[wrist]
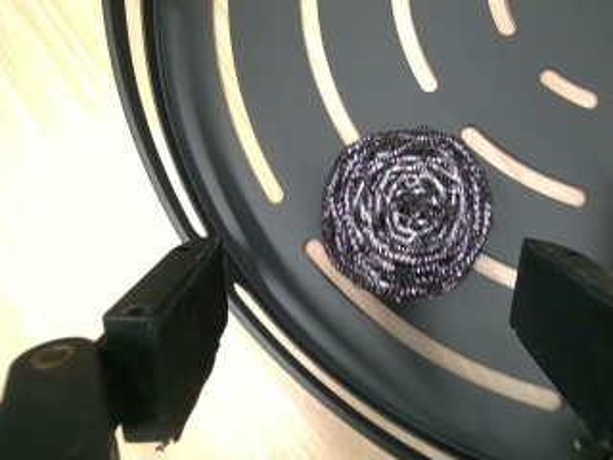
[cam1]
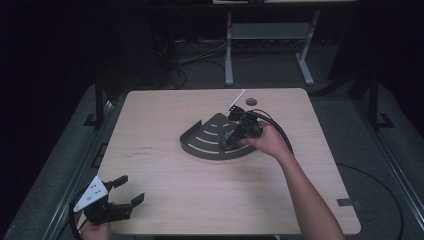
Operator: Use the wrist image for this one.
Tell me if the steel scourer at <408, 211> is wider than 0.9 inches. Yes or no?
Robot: yes
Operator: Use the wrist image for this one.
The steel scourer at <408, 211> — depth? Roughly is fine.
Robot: 5 inches
